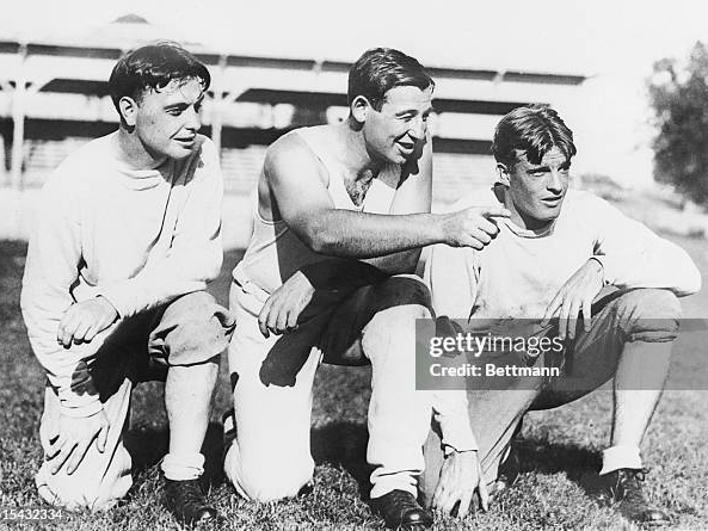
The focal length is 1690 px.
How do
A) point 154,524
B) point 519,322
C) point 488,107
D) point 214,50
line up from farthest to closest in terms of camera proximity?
1. point 488,107
2. point 214,50
3. point 519,322
4. point 154,524

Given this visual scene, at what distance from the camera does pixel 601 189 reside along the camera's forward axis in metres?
10.8

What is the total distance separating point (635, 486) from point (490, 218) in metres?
0.97

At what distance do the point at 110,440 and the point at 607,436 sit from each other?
6.96 ft

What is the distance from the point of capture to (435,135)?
1464cm

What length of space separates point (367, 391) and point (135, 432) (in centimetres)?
146

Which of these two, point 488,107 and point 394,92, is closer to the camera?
point 394,92

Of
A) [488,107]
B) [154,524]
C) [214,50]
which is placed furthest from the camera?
[488,107]

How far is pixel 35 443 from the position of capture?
483cm

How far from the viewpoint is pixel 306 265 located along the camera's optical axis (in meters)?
4.25

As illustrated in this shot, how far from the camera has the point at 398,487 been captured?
3.84 metres

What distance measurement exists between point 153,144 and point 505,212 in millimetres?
975

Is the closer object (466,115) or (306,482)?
(306,482)

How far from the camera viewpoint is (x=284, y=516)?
394cm

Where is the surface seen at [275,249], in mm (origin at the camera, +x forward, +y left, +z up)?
(4375, 204, 40)

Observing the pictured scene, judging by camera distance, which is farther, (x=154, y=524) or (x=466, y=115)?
(x=466, y=115)

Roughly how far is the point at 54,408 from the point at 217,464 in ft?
2.78

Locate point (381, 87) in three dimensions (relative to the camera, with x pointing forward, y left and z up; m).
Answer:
(4.11, -0.07, 0.43)

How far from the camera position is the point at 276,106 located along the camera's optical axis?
1166 centimetres

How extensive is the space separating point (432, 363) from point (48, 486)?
3.17ft

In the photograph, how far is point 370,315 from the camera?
4.05 metres

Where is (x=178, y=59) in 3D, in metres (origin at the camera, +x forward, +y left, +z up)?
(3.92, 0.41, 0.48)

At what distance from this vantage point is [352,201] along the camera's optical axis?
432 cm
